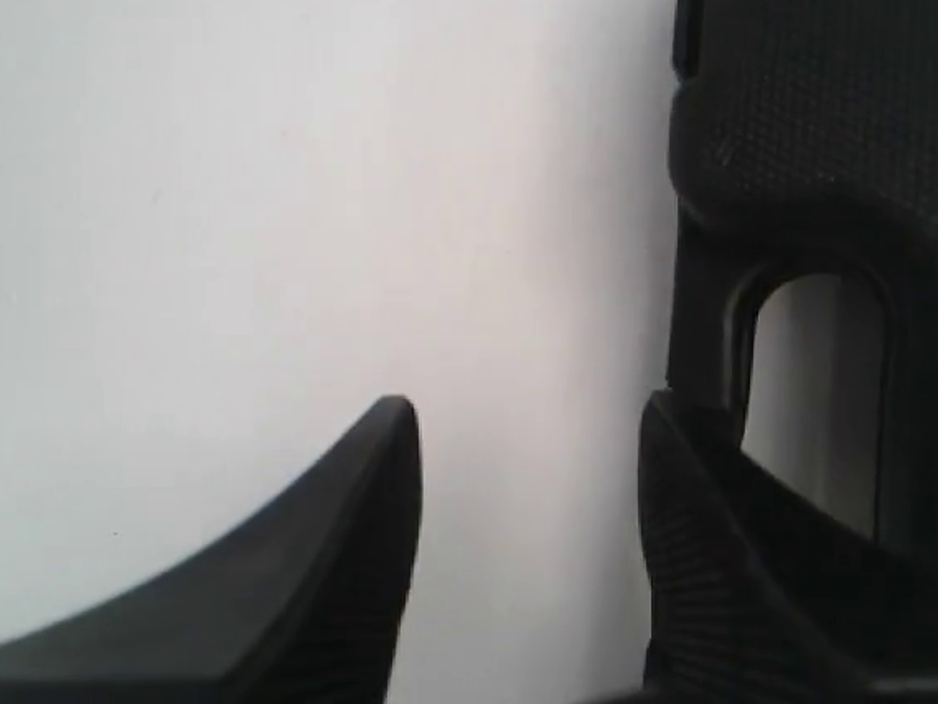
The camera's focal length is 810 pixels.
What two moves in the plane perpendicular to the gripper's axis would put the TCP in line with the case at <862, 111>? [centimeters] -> right by 5.5 / up by 5.2
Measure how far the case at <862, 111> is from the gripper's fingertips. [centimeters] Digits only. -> 8.2
